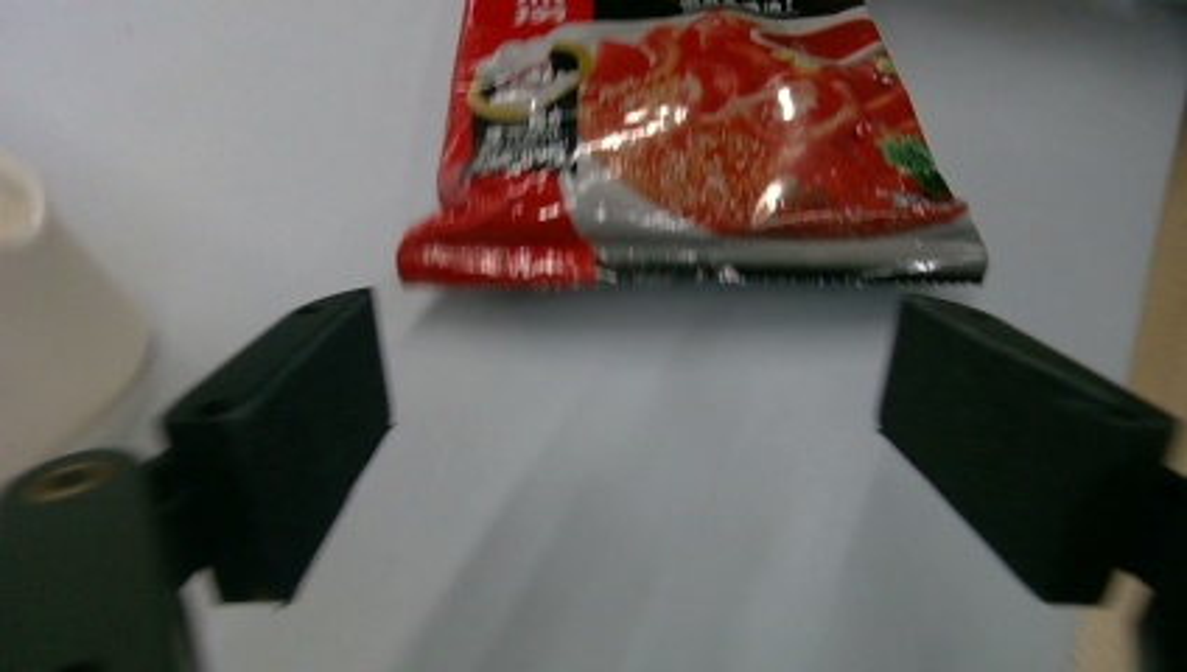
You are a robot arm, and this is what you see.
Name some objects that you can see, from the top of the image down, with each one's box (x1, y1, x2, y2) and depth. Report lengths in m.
red food packet: [398, 0, 985, 288], 0.174 m
white cup: [0, 151, 148, 484], 0.134 m

